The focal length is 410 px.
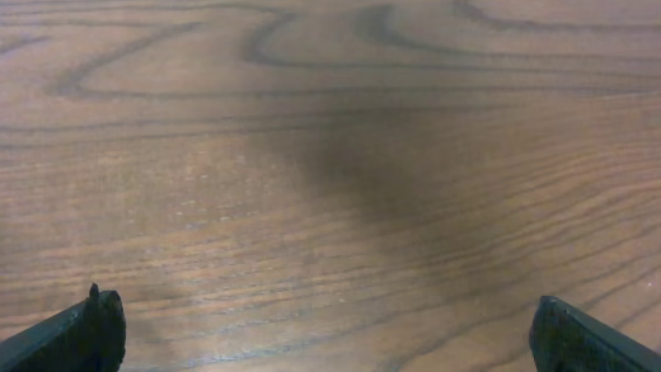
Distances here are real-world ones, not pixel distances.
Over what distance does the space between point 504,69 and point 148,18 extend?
27.5 cm

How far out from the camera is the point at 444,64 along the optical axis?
0.31 metres

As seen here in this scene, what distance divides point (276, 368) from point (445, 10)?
0.29 metres

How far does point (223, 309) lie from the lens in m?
0.26

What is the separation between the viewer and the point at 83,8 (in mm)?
312

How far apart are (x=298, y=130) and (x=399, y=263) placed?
4.51 inches

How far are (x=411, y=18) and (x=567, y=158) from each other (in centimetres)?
15.6

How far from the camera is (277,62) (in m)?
0.30

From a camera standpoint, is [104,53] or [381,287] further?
[104,53]

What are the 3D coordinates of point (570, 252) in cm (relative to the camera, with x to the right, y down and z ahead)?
(15.8, 4.4, 27.3)

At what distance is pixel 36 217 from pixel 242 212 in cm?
13.5

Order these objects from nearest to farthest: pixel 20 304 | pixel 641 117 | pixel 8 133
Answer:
pixel 20 304 < pixel 8 133 < pixel 641 117

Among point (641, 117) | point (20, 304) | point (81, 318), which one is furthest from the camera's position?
point (641, 117)

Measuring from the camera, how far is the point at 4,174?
274mm

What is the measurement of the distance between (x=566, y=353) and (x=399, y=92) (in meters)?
0.24

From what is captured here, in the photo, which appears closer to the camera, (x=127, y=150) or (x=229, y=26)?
(x=127, y=150)

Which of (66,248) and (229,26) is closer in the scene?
(66,248)

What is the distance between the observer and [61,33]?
30.6 centimetres

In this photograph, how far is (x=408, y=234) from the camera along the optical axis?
274 millimetres

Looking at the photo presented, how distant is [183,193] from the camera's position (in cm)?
27.6

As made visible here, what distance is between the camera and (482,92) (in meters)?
0.30

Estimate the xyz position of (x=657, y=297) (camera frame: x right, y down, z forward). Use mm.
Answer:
(211, 72, 267)

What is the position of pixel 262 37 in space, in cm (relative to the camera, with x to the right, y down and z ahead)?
(-5.2, -11.3, 31.1)
